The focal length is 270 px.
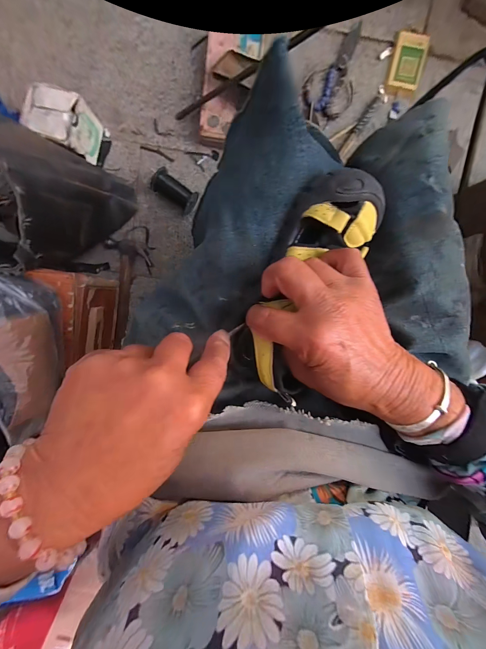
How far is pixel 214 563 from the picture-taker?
0.15 meters

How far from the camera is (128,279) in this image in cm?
64.4

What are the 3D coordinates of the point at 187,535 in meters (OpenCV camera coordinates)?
(-0.035, 0.134, 0.172)

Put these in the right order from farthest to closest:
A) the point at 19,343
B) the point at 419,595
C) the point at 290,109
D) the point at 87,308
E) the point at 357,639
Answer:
the point at 87,308 > the point at 19,343 > the point at 290,109 > the point at 419,595 > the point at 357,639

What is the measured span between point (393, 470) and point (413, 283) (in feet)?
0.52

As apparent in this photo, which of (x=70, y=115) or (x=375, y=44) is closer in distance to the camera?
(x=70, y=115)

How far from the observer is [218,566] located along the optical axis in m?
0.14

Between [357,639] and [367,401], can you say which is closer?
[357,639]

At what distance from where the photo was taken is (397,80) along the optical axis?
0.60 m

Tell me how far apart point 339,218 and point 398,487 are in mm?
222

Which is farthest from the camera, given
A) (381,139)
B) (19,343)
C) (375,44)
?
(375,44)

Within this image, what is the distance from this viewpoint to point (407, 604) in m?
0.14

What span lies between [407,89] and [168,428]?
0.84 meters

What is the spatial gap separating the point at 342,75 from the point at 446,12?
0.23 meters

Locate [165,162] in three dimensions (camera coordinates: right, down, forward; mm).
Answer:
(-177, -369, 618)

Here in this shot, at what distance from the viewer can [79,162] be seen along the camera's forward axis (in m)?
0.51

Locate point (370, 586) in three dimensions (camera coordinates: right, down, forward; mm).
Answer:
(68, 141, 145)

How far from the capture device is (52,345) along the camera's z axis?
426 mm

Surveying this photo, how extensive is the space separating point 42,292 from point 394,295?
18.99 inches

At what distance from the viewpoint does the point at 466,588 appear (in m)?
0.16

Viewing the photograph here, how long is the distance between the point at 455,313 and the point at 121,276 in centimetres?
62.7

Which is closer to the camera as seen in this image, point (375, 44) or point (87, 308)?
point (87, 308)

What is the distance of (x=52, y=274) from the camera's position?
465 millimetres
